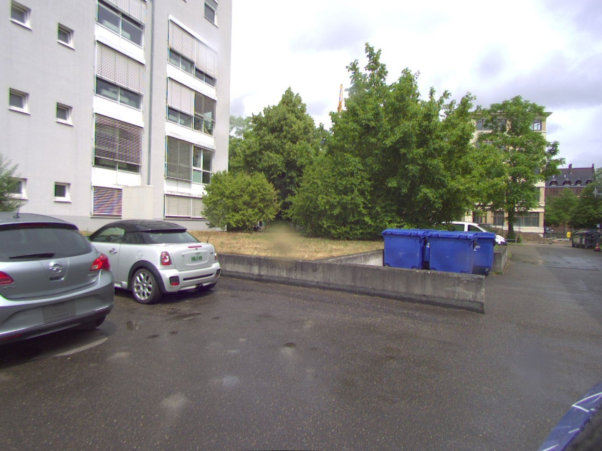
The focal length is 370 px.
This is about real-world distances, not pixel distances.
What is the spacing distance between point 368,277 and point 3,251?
547cm

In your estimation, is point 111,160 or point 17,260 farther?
point 111,160

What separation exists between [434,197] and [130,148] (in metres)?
14.1

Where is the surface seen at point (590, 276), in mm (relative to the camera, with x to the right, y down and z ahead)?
(9416, 1587, 12649)

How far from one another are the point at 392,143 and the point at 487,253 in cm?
538

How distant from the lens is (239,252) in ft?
30.4

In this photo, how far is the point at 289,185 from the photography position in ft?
108

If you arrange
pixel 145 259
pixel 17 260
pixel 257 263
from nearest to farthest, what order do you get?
pixel 17 260
pixel 145 259
pixel 257 263

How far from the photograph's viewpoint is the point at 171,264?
6.37 meters

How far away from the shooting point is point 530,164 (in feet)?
124

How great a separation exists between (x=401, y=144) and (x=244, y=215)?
821cm

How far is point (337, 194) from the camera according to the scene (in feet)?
52.3

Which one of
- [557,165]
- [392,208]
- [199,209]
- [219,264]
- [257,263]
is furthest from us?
[557,165]

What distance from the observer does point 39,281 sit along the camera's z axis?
3.69 metres

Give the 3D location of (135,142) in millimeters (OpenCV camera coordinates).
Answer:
(-8179, -3958, 18092)

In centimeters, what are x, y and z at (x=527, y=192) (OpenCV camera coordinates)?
(2188, -311, 3720)

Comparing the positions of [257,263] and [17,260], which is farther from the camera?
[257,263]

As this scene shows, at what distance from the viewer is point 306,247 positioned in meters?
11.6

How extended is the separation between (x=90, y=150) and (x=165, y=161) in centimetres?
448

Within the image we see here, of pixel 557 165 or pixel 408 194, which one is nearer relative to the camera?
pixel 408 194

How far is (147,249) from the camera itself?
640 centimetres

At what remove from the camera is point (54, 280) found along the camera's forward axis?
3817 millimetres

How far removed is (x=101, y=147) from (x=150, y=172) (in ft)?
9.57
